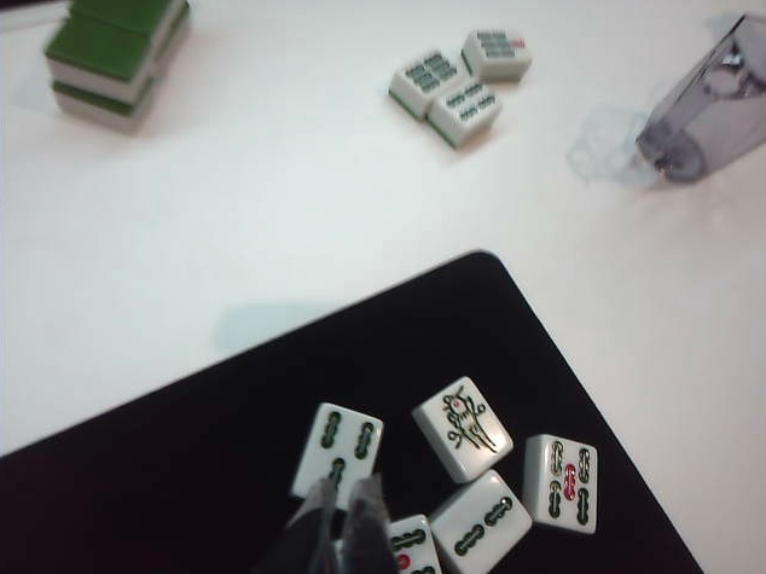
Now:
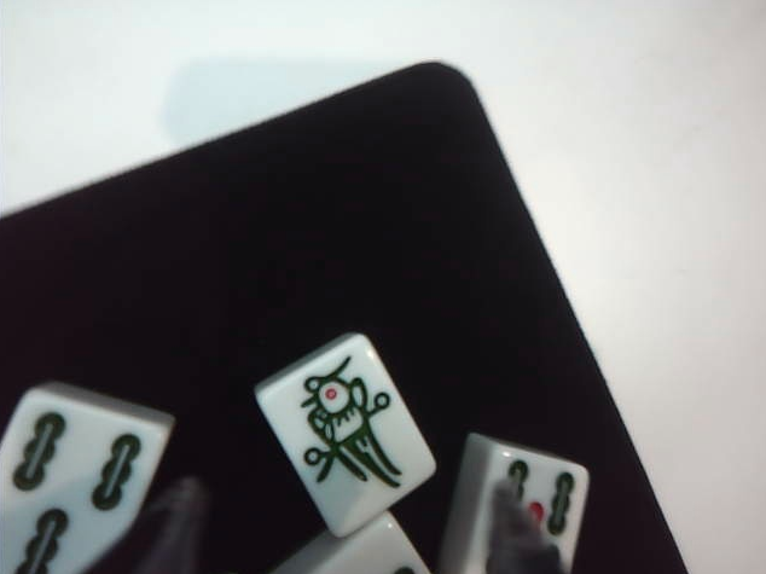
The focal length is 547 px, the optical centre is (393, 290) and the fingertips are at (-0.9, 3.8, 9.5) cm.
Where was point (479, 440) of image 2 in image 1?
[533, 438]
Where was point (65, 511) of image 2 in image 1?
[344, 459]
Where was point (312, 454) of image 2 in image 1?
[451, 435]
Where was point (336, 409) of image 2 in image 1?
[460, 412]
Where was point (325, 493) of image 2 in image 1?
[460, 455]
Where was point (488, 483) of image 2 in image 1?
[543, 454]
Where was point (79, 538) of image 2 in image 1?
[350, 473]
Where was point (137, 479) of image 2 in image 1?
[373, 444]
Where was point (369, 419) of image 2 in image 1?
[476, 417]
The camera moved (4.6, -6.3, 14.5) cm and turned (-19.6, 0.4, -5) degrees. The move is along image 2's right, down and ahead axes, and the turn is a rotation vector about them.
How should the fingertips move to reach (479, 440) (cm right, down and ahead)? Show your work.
Same point in image 1: (533, 438)
Lens distortion: small
Corrected for the turn = (533, 438) rotated by (19.6, -0.4, 5) degrees = (519, 258)
Shift in y = 258 - 440 = -182 px
Pixels from centre = 258 - 290 = -32 px
Depth = (focal length * move down - pixels from centre * move ahead) / shift = (547 * (-6.3) - (-32) * 14.5) / (-182) = (-3446.1 - (-464)) / (-182) = -2982.1 / (-182) = 16.4 cm
Right of the camera = (x - centre x) * depth / focal length = (479 - 393) * 16.4 / 547 = 2.6 cm
Down from the camera = (y - centre y) * depth / focal length = (440 - 290) * 16.4 / 547 = 4.5 cm
From the fingertips = (right, down, depth) - fingertips = (2.6, 4.5, 16.4) - (-0.9, 3.8, 9.5) = (3.5, 0.7, 6.9) cm
Between the fingers? no
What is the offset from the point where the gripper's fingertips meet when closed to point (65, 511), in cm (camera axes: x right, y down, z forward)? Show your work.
Same point in image 1: (344, 459)
Lens distortion: small
Corrected for the turn = (344, 459) rotated by (19.6, -0.4, 5) degrees = (336, 262)
Shift in x = 336 - 65 = 271 px
Pixels from centre = 336 - 393 = -57 px
Depth = (focal length * move right - pixels from centre * move ahead) / shift = (547 * 4.6 - (-57) * 14.5) / 271 = (2516.2 - (-826.5)) / 271 = 3342.7 / 271 = 12.3 cm
Right of the camera = (x - centre x) * depth / focal length = (65 - 393) * 12.3 / 547 = -7.4 cm
Down from the camera = (y - centre y) * depth / focal length = (511 - 290) * 12.3 / 547 = 5.0 cm
From the fingertips = (right, down, depth) - fingertips = (-7.4, 5.0, 12.3) - (-0.9, 3.8, 9.5) = (-6.5, 1.2, 2.8) cm
Between the fingers? no
